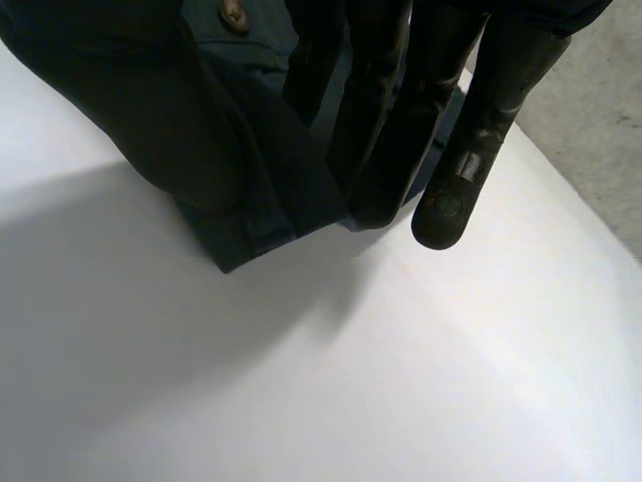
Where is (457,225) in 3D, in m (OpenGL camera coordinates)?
(0.040, 0.004, -0.112)

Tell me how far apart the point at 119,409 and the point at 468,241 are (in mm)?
227

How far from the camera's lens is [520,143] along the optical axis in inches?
22.01

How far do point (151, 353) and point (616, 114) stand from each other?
69.0cm

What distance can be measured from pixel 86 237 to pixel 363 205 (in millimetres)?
88

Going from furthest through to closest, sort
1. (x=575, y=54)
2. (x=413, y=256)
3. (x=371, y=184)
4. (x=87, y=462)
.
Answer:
(x=575, y=54)
(x=413, y=256)
(x=371, y=184)
(x=87, y=462)

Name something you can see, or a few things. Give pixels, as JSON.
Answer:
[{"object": "shorts", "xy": [252, 236]}]

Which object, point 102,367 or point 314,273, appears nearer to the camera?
point 102,367

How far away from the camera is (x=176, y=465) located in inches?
4.11

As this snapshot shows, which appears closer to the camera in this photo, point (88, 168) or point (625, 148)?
point (88, 168)

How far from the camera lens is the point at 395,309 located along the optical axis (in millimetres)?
186

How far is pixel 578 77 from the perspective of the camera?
22.49 inches

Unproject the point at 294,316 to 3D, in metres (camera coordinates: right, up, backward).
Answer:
(-0.009, -0.030, -0.151)

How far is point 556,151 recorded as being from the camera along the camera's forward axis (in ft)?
2.039

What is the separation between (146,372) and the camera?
4.44 inches

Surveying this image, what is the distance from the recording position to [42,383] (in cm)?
9.8

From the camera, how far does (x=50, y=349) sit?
103mm

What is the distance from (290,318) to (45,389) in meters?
0.078
